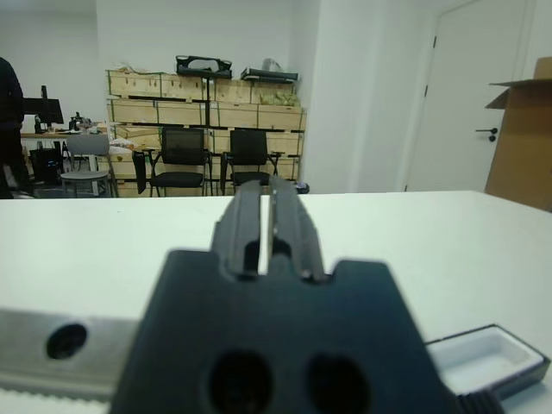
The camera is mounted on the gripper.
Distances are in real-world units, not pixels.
The distance of the spot at x=334, y=40 from the spot at x=454, y=42 is about 1.14 m.
The spot at x=334, y=40 appears at a camera distance of 2.70 m.
Straight-line distance, the spot at x=412, y=60 to the spot at x=345, y=38: 0.79 m.
